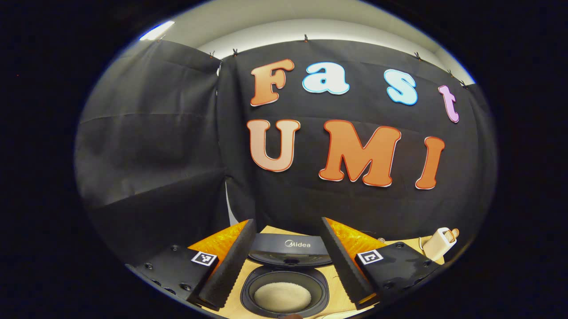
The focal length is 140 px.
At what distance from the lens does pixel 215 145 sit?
88.5cm

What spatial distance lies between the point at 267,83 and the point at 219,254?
0.865 metres

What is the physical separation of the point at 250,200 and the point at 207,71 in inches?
45.42

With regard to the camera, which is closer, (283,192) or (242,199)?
(283,192)

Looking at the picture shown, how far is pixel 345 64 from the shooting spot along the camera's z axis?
522 mm

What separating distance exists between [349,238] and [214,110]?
105.3cm

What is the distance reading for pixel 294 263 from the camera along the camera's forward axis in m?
0.266

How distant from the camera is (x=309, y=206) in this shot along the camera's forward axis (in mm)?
739

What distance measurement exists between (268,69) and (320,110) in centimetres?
44.8

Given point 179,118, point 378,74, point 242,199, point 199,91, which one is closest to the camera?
point 378,74

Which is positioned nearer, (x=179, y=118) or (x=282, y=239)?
(x=282, y=239)

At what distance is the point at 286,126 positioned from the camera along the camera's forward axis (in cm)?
70.6

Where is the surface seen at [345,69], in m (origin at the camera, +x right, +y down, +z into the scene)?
(0.309, -0.527, 0.527)

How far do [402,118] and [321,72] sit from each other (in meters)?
0.478

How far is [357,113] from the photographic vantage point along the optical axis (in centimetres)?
55.1

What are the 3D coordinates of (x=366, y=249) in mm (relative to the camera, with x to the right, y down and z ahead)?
(61, 76, 73)

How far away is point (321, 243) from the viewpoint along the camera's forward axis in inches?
6.86

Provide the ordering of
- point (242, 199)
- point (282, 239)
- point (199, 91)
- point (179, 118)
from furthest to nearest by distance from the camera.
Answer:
point (242, 199) > point (199, 91) > point (179, 118) > point (282, 239)

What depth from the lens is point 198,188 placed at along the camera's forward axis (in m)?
0.722

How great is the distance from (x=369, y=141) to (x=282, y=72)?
2.041ft

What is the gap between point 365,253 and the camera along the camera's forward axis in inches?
2.52

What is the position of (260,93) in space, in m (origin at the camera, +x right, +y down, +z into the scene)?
(-0.141, -0.444, 0.734)

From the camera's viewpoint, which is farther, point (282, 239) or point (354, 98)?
point (354, 98)
